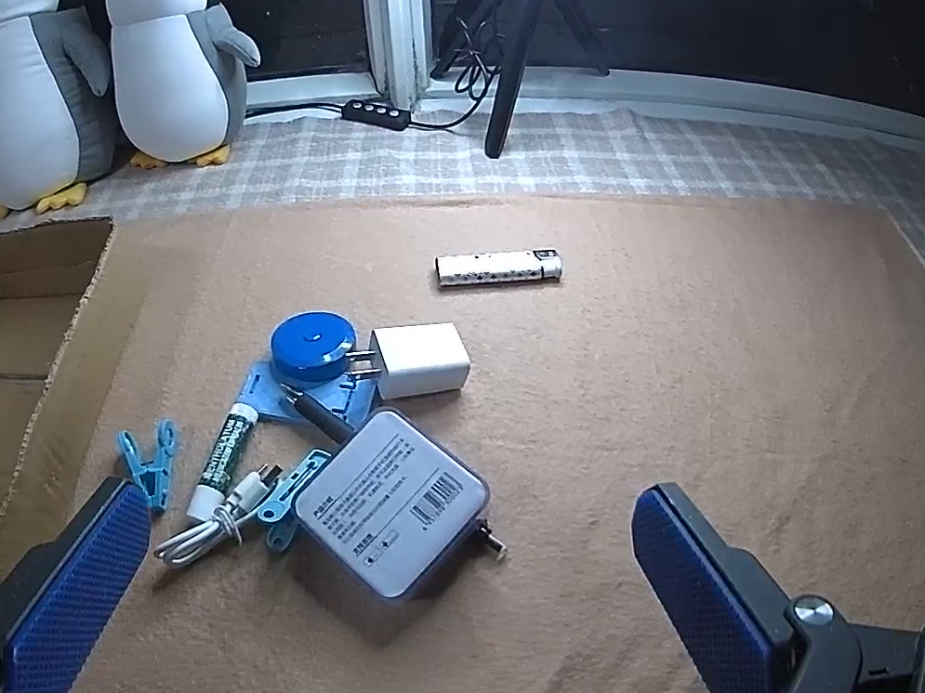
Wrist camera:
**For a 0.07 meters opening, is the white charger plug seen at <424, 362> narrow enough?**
Yes.

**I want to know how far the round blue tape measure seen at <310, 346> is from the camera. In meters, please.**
Roughly 0.323 meters.

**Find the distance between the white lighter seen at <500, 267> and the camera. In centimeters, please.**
Roughly 36.3 centimeters.

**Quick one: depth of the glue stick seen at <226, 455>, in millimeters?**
Roughly 281 millimeters.

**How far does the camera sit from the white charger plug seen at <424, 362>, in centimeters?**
Roughly 29.5 centimeters.

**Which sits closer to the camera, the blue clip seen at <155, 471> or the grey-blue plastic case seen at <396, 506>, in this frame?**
The grey-blue plastic case.

